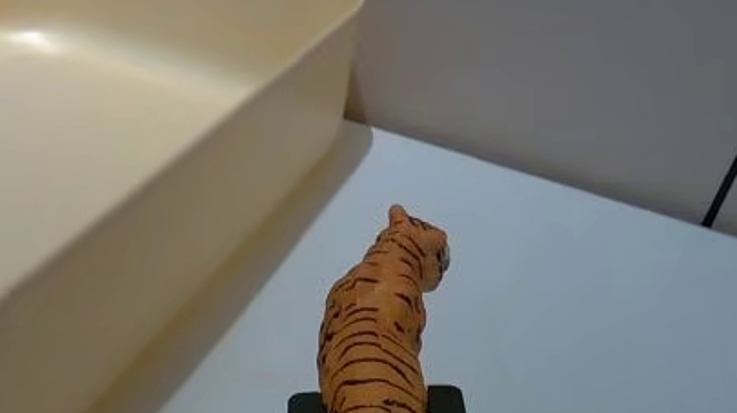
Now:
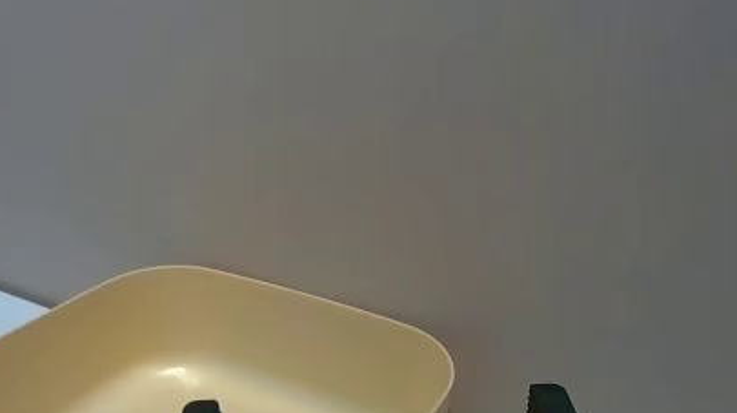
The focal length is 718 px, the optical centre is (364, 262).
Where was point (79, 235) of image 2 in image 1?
out of view
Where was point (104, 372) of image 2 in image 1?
out of view
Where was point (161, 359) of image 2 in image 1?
[9, 24]
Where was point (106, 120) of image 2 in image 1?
out of view
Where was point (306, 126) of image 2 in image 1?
out of view
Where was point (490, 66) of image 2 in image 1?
out of view
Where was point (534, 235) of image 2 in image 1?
out of view
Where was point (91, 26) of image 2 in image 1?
out of view
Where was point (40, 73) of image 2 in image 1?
out of view
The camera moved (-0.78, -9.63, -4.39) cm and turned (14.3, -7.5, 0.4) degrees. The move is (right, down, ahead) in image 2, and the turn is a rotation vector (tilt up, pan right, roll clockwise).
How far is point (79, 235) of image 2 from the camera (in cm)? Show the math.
Same point in image 1: out of view, so can't triangulate
Depth by eye ≈ 53.6 cm
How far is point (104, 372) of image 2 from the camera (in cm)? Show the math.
Same point in image 1: out of view, so can't triangulate
Depth by eye ≈ 47.8 cm
